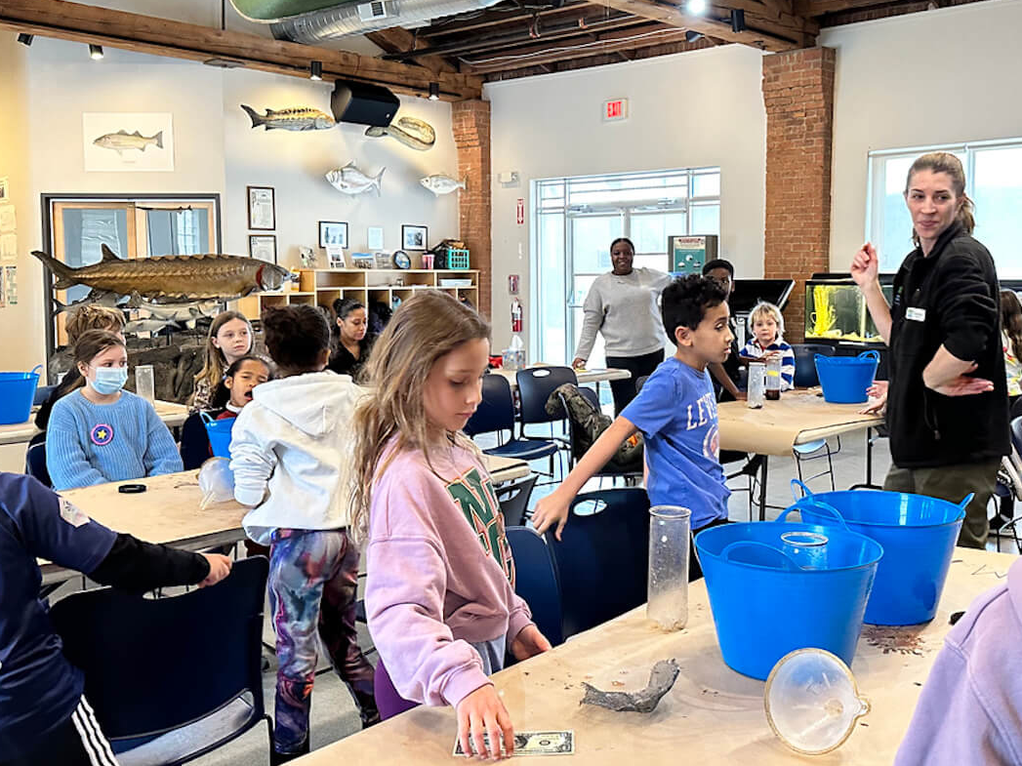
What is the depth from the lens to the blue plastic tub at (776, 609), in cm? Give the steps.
Edges: (697, 555), (882, 555)
True size across the view ~ 28.6 cm
Apparent size = 882 - 697 = 185 px
Focal length ~ 1020 px
Depth = focal length * true size / apparent size = 1020 * 28.6 / 185 = 157.7 cm
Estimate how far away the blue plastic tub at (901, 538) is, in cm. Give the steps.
Edges: (779, 517), (965, 517)
True size across the view ~ 34.0 cm
Apparent size = 965 - 779 = 186 px
Depth = focal length * true size / apparent size = 1020 * 34.0 / 186 = 186.5 cm
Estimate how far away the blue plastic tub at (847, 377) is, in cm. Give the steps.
Edges: (814, 361), (878, 361)
True size across the view ~ 31.3 cm
Apparent size = 878 - 814 = 64 px
Depth = focal length * true size / apparent size = 1020 * 31.3 / 64 = 498.8 cm
